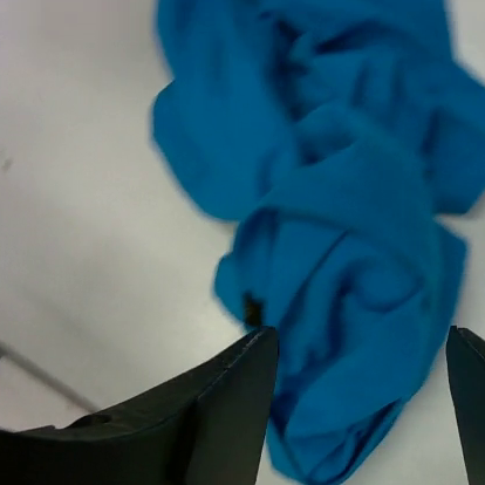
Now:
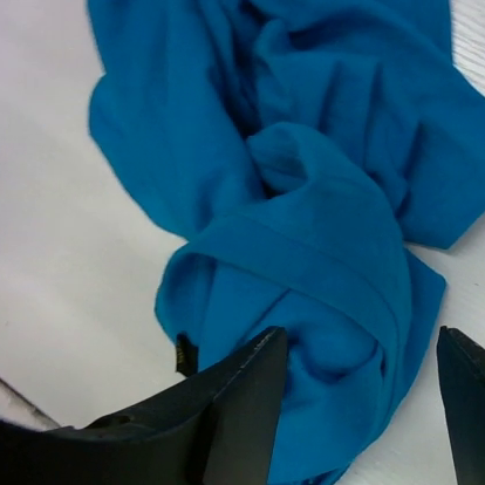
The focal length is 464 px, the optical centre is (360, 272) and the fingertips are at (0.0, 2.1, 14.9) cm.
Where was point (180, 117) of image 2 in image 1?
[240, 108]
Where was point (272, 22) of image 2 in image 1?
[305, 35]
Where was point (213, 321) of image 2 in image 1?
[277, 276]
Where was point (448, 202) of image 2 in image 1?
[462, 172]
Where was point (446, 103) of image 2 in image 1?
[452, 91]
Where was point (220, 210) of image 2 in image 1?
[278, 180]
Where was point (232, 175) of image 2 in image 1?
[285, 152]
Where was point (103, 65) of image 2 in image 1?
[171, 72]
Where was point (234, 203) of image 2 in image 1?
[290, 171]
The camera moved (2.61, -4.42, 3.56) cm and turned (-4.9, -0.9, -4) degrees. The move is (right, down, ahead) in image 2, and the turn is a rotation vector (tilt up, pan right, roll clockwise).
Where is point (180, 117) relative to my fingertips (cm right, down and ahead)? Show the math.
Match in image 1: (240, 108)
Lens distortion: small
Corrected for the turn = (240, 108) rotated by (4.9, 0.9, 4) degrees = (257, 55)
Disparity in x = 257 - 180 = 77 px
Pixels from centre = 257 - 360 = -103 px
Depth = (focal length × move right - pixels from centre × move ahead) / disparity = (464 × 2.61 - (-103) × 3.56) / 77 = (1211.04 - (-366.68)) / 77 = 1577.72 / 77 = 20.5 cm
Right of the camera = (x - centre x) × depth / focal length = (180 - 360) × 20.5 / 464 = -8.0 cm
Down from the camera = (y - centre y) × depth / focal length = (117 - 272) × 20.5 / 464 = -6.8 cm
From the fingertips = (right, down, depth) - fingertips = (-8.0, -6.8, 20.5) - (0.0, 2.1, 14.9) = (-8.0, -8.9, 5.6) cm
Between the fingers? no
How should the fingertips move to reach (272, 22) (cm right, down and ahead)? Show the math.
Match in image 1: (305, 35)
Lens distortion: small
Corrected for the turn = (305, 35) rotated by (4.9, 0.9, 4) degrees = (329, -20)
Disparity in x = 329 - 272 = 57 px
Pixels from centre = 329 - 360 = -31 px
Depth = (focal length × move right - pixels from centre × move ahead) / disparity = (464 × 2.61 - (-31) × 3.56) / 57 = (1211.04 - (-110.36)) / 57 = 1321.4 / 57 = 23.2 cm
Right of the camera = (x - centre x) × depth / focal length = (272 - 360) × 23.2 / 464 = -4.4 cm
Down from the camera = (y - centre y) × depth / focal length = (22 - 272) × 23.2 / 464 = -12.5 cm
From the fingertips = (right, down, depth) - fingertips = (-4.4, -12.5, 23.2) - (0.0, 2.1, 14.9) = (-4.4, -14.6, 8.3) cm
Between the fingers? no
